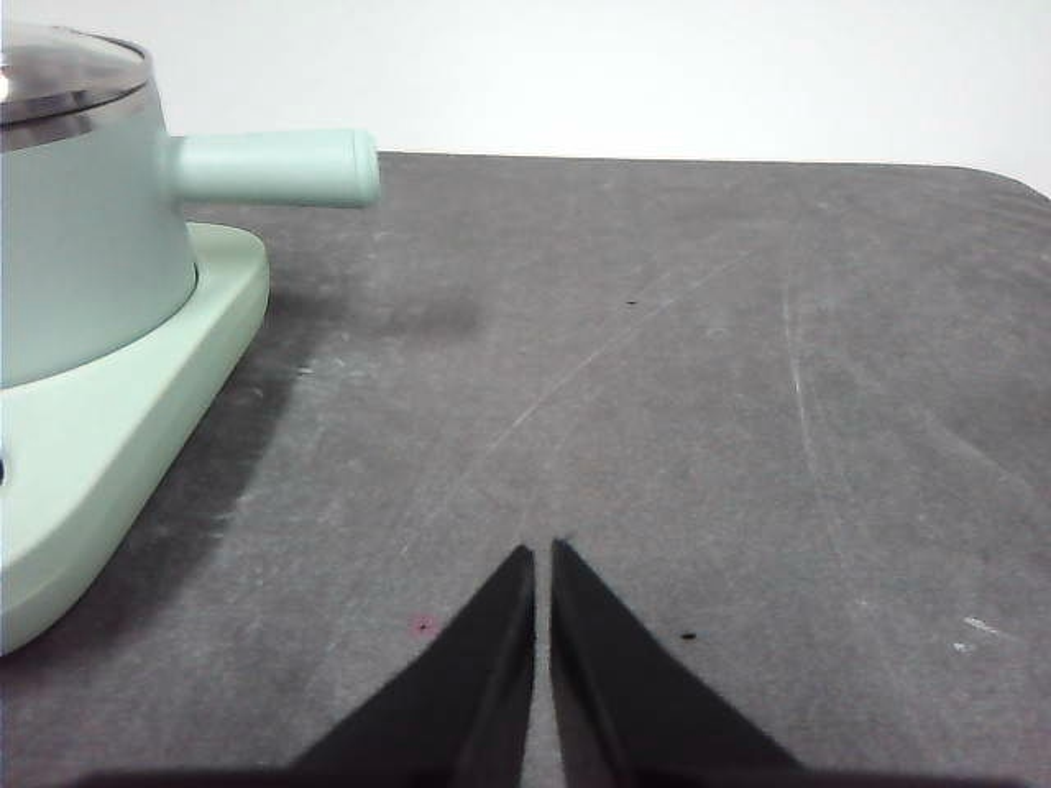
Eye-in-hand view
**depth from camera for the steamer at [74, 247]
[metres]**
Around 0.258 metres.

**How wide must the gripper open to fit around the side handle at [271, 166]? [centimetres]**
The side handle at [271, 166]: about 2.8 centimetres.

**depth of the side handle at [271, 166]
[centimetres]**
Roughly 29.7 centimetres from the viewpoint.

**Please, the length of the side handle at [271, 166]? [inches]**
Around 3.1 inches long.

